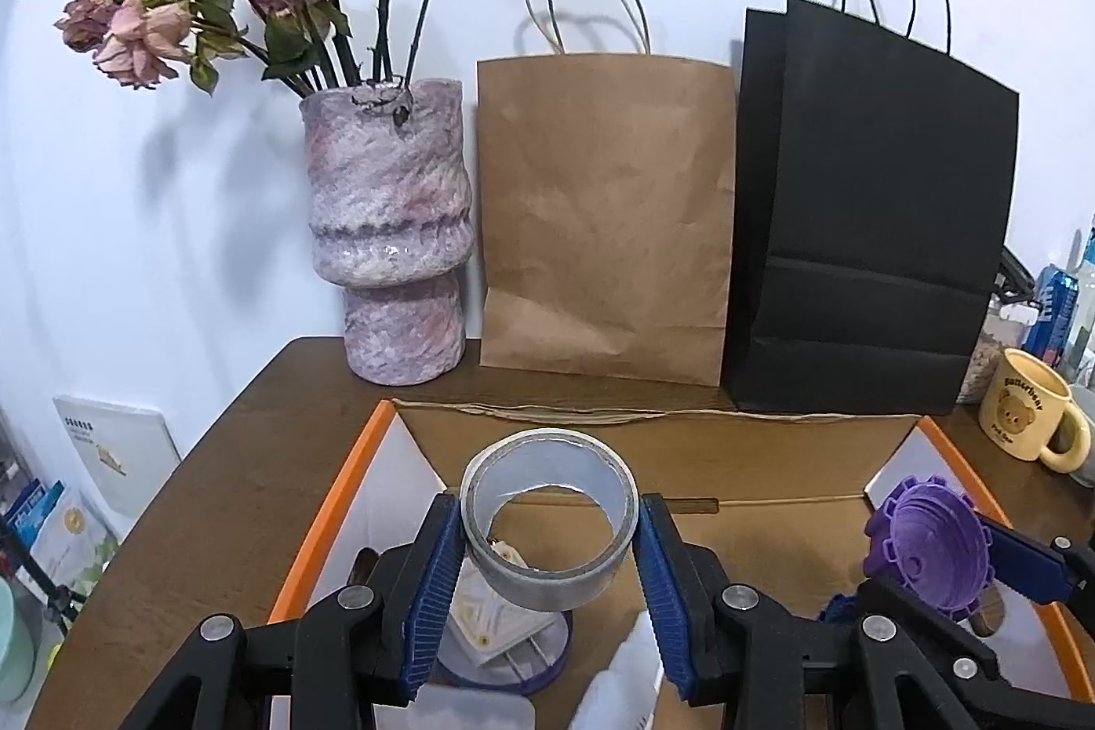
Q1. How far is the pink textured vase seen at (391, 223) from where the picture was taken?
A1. That's 30.3 cm.

